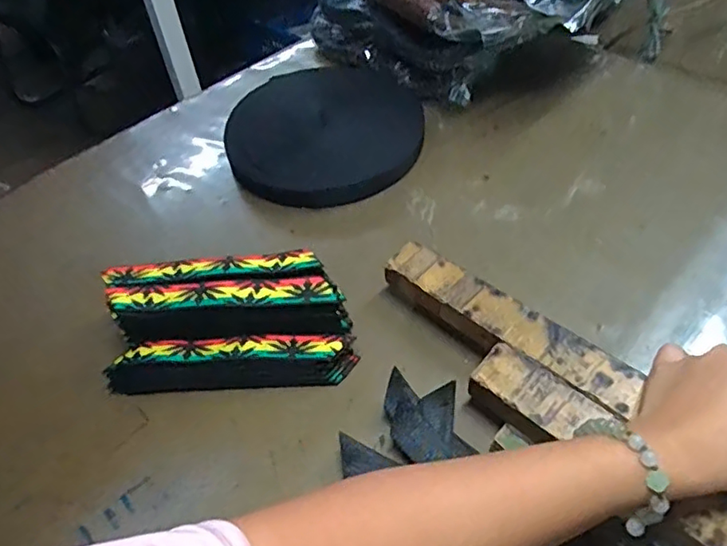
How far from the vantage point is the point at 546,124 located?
66.3 cm

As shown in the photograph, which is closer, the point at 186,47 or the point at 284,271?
the point at 284,271

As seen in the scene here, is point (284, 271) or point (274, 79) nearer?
point (284, 271)

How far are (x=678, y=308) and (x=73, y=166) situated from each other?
64.2cm

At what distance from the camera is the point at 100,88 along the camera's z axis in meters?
2.52

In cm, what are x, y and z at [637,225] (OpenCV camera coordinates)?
(25.1, -4.3, 52.9)

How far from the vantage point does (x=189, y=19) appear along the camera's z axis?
1486 millimetres

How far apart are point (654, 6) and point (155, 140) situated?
636 millimetres

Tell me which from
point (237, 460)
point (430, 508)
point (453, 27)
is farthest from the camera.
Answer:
point (453, 27)

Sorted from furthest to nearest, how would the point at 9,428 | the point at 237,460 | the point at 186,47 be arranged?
the point at 186,47, the point at 9,428, the point at 237,460

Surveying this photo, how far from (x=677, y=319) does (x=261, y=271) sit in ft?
1.07

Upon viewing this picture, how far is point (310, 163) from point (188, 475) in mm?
324

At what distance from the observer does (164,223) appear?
1.973 feet

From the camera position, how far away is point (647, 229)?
20.66 inches

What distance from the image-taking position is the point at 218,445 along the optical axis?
409mm

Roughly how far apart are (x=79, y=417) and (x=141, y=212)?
0.25 m

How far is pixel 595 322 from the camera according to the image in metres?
0.46

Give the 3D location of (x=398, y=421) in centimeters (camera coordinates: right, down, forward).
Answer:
(2.3, 10.0, 38.9)

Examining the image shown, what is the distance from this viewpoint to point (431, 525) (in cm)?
26.1

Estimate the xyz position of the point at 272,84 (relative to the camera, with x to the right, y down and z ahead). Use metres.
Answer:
(-0.109, -0.225, 0.689)

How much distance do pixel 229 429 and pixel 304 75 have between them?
0.47 meters

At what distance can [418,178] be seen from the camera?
0.60 meters

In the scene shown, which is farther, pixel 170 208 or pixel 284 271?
pixel 170 208
